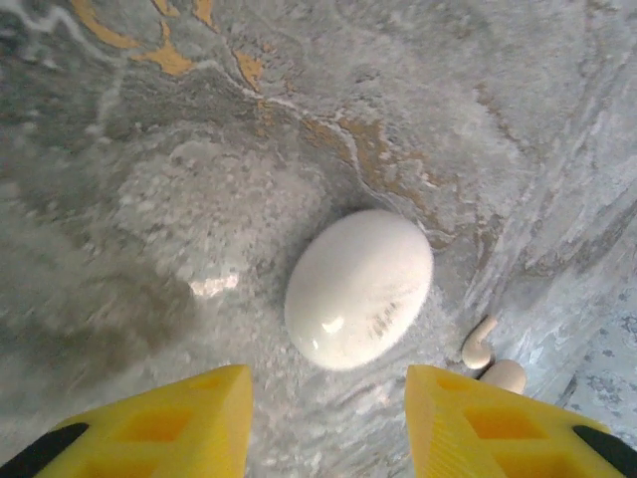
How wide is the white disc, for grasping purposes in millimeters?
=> 47 mm
